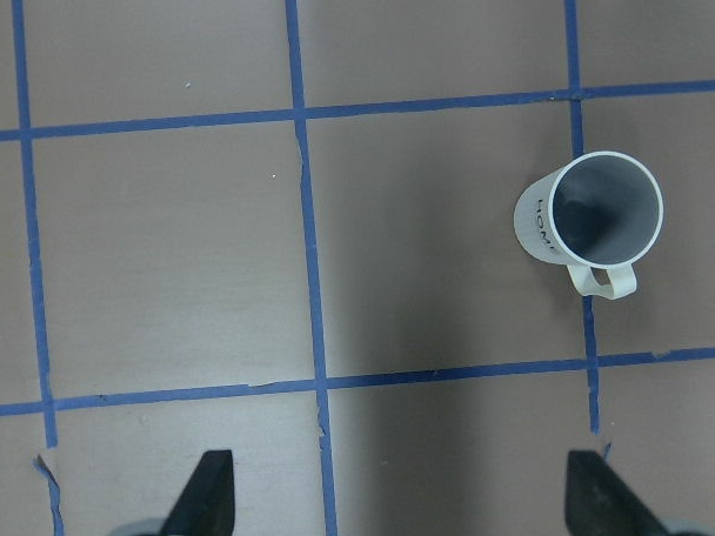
In this photo, does the spot at pixel <80, 26> lie less than 200 mm from the point the shot was taken from?
1: No
2: Yes
Answer:
1: No
What distance is the spot at pixel <535, 300> from the camera at?
1: 307 mm
2: 751 mm
3: 196 mm
4: 480 mm
Answer:
4: 480 mm
Check whether the distance from the camera to the spot at pixel <434, 127> exceeds 200 mm.
1: Yes
2: No
Answer:
1: Yes
Check whether the distance from the camera to the spot at pixel <516, 439> exceeds 400 mm.
1: Yes
2: No
Answer:
1: Yes
Tell me the distance between the spot at pixel <80, 26> and the spot at pixel <487, 299>.
1: 1426 mm
2: 778 mm
3: 425 mm
4: 2612 mm
Answer:
3: 425 mm
If you measured straight from the spot at pixel <535, 300> to the spot at pixel <68, 362> with a ruler, what would you get?
1: 411 mm
2: 697 mm
3: 1181 mm
Answer:
1: 411 mm
